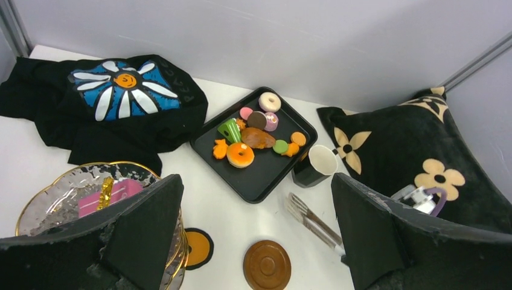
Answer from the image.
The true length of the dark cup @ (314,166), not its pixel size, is 12.7 centimeters.
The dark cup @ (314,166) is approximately 7.2 centimeters in width.
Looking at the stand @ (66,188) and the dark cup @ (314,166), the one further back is the dark cup.
